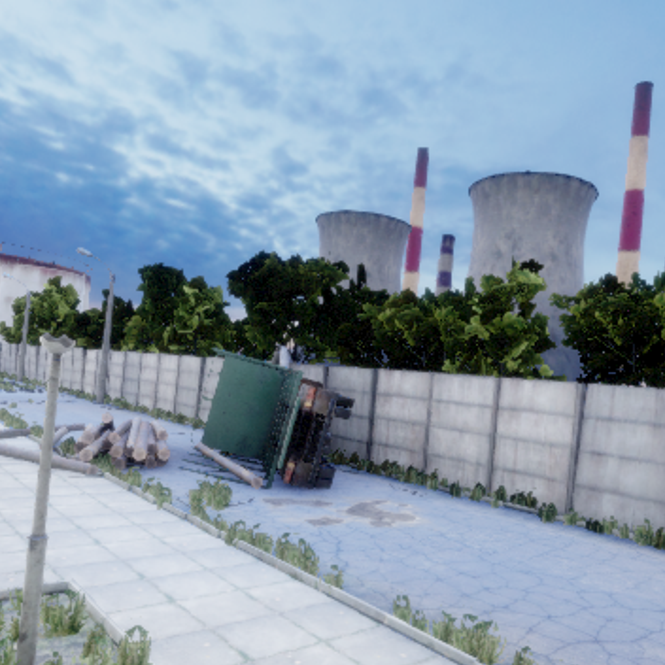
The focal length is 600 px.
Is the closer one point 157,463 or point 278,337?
point 157,463

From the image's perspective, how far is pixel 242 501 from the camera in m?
14.5

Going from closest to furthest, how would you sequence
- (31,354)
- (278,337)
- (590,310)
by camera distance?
1. (590,310)
2. (278,337)
3. (31,354)

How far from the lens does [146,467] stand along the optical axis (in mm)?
18107

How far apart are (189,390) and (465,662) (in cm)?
3011

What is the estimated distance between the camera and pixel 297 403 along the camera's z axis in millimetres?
16379

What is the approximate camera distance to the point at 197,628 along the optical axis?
725 cm

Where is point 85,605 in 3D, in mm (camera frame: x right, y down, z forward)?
(-2803, 3168, 6922)

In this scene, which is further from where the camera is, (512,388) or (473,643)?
(512,388)

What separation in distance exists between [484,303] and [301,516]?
427 inches

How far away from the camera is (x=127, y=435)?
20.9 metres

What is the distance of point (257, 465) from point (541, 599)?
1287 cm

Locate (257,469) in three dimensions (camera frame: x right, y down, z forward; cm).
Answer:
(-234, 452, 1938)

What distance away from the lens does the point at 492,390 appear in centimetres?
1857

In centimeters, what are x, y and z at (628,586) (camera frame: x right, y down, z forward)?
(530, 458, 1011)

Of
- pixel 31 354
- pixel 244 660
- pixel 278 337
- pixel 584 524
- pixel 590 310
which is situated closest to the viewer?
pixel 244 660

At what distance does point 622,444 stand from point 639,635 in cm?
822

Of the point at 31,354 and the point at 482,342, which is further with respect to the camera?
the point at 31,354

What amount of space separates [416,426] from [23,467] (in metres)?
12.1

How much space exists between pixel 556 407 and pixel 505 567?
7237 mm

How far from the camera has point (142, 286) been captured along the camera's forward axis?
1878 inches

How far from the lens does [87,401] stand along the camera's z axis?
43.6 metres

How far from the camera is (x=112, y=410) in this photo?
37.6 m
